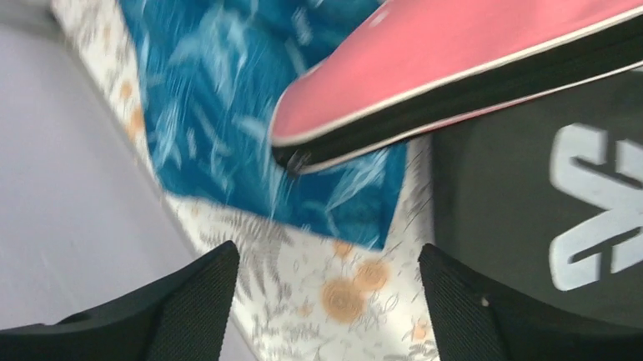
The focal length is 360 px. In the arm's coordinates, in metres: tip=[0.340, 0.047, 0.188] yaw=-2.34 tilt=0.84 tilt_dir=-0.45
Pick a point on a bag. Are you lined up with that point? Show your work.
Bag: at (443, 60)
Spot straight below the gripper: (398, 208)
Offset right in the picture ≈ 0.041 m
Offset up in the picture ≈ 0.084 m
Picture right, in the arm's axes = (cos(yaw), sin(yaw)) = (cos(-2.34), sin(-2.34)) = (-0.696, -0.718)
Picture up, in the arm's axes = (-sin(yaw), cos(yaw)) = (0.718, -0.696)
Move = offset right × picture right + offset up × picture up = 0.041 × (-0.696, -0.718) + 0.084 × (0.718, -0.696) = (0.032, -0.088) m
Target = tip + move = (0.340, 0.047) + (0.032, -0.088) = (0.372, -0.041) m
Distance to move = √(0.032² + (-0.088)²) = 0.094 m
Lined up (within 0.02 m)? 0.094 ≥ 0.02, so no
